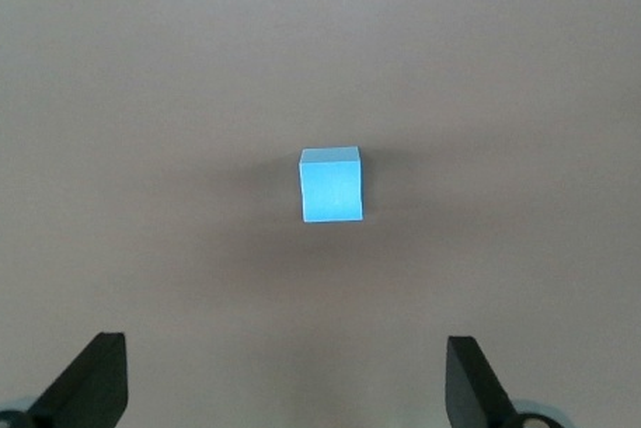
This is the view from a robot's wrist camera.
**Specify the displacement of the fingertips to the sky-blue block @ (328, 170), resolved along the gripper's left-right, up-down and forward-back axes. Report lengths in inches.**
0.6 inches right, 0.1 inches up and 14.3 inches forward to get there.

